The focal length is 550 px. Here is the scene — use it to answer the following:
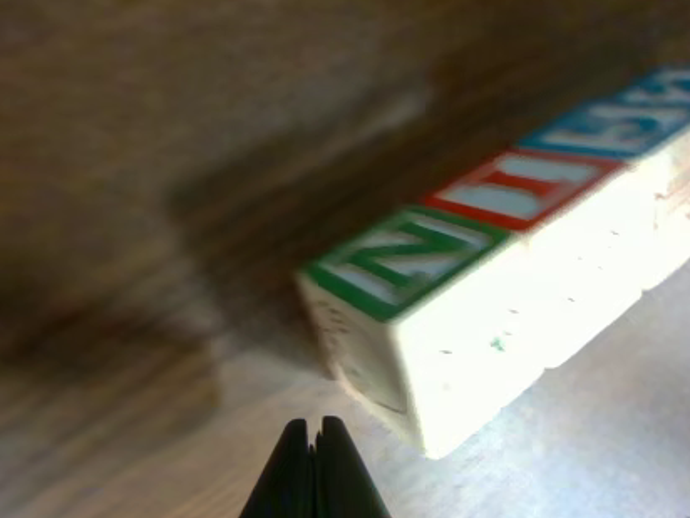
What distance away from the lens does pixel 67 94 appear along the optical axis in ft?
0.256

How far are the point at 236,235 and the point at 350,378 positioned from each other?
0.118 feet

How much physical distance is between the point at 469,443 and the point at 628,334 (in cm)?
7.3

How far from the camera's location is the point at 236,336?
0.104 meters

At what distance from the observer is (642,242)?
111 millimetres

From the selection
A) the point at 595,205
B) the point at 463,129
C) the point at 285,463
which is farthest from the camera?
the point at 463,129

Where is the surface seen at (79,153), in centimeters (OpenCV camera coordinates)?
(-4.1, -1.6, 8.1)

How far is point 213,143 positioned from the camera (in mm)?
92

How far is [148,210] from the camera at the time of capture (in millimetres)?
89

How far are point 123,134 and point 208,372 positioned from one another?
4.6 cm

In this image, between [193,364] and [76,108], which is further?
[193,364]

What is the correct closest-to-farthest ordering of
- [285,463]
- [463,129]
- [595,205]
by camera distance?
[285,463]
[595,205]
[463,129]

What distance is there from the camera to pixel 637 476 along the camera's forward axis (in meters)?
0.217

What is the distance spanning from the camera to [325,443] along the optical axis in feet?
0.274

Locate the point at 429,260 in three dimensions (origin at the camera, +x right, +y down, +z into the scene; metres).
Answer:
(0.014, 0.000, 0.095)

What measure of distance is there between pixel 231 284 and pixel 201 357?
0.015 metres

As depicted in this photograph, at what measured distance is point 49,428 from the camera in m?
0.088

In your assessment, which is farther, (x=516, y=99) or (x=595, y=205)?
(x=516, y=99)

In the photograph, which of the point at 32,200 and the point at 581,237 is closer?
the point at 32,200

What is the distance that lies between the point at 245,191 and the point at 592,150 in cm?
7.2

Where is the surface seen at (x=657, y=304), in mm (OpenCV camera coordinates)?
(107, 15, 190)

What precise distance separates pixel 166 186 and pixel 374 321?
41 mm

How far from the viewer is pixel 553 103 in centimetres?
13.6
